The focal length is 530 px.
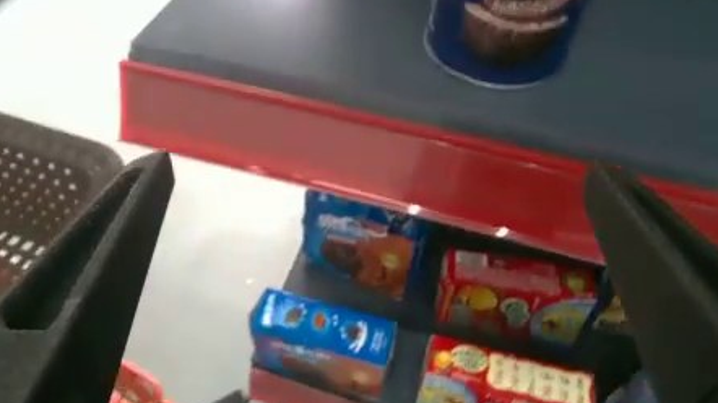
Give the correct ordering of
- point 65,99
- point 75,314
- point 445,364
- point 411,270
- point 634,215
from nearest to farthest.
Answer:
point 75,314 → point 634,215 → point 445,364 → point 411,270 → point 65,99

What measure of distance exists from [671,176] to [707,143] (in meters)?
0.023

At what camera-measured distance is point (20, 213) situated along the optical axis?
31.6 centimetres

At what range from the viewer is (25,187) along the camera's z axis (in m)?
0.305

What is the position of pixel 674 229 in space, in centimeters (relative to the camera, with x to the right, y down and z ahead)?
(6.0, 0.5, 10.3)

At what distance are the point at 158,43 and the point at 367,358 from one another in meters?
0.342

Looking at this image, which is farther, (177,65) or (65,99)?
(65,99)

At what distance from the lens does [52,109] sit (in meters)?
1.477

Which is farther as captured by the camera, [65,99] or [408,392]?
[65,99]

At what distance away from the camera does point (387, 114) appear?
238 millimetres

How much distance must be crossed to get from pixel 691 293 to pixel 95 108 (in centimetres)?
167.0

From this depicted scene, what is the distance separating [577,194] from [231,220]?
1182 millimetres

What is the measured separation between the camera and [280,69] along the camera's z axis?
0.246 metres

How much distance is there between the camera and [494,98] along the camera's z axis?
0.238 metres

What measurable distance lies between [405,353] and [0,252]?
392 mm

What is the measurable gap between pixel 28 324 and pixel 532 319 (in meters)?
0.559

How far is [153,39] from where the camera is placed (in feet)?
0.847

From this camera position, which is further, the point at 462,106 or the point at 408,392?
the point at 408,392

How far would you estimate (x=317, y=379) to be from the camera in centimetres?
53.9

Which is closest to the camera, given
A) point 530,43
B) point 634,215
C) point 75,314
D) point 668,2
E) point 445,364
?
point 75,314

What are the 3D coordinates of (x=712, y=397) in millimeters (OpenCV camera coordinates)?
(55, 30, 84)

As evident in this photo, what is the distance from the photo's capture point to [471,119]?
0.758 feet

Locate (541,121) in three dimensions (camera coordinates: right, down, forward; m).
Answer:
(0.077, -0.034, 0.230)
